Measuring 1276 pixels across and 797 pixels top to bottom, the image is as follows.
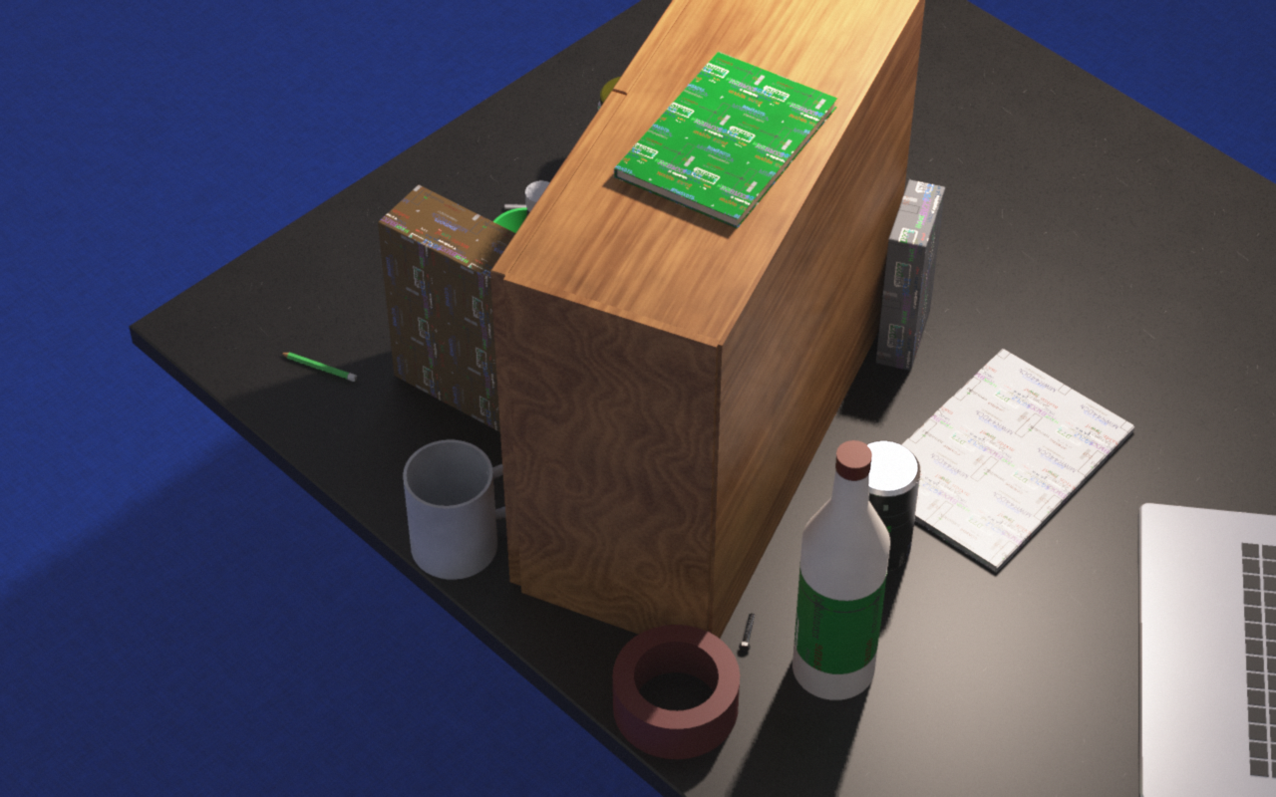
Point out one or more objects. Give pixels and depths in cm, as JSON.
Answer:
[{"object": "pencil", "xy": [320, 366], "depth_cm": 255.0}, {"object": "book", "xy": [1007, 457], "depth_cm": 246.5}]

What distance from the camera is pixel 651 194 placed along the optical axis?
6.947 feet

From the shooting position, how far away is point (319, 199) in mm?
4050

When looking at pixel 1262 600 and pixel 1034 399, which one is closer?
pixel 1262 600

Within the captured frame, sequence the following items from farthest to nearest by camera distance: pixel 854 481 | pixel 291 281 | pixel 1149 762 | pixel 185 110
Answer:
pixel 185 110, pixel 291 281, pixel 1149 762, pixel 854 481

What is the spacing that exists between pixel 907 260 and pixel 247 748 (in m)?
1.342

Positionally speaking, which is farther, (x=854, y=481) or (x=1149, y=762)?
(x=1149, y=762)

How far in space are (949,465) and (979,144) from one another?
0.478m

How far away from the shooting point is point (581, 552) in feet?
7.476

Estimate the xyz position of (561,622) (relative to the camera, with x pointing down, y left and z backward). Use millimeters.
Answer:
(209, 71, -2343)

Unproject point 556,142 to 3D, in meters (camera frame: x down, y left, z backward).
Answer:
(-0.283, 0.090, -2.781)

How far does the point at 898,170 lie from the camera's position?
7.993ft

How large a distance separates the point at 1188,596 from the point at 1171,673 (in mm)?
93

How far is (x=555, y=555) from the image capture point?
2.299 metres

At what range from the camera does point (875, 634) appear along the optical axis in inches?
88.12

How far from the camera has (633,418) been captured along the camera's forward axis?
2109 millimetres

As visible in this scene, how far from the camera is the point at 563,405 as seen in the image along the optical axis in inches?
84.12

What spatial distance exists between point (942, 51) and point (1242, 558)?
0.781 m
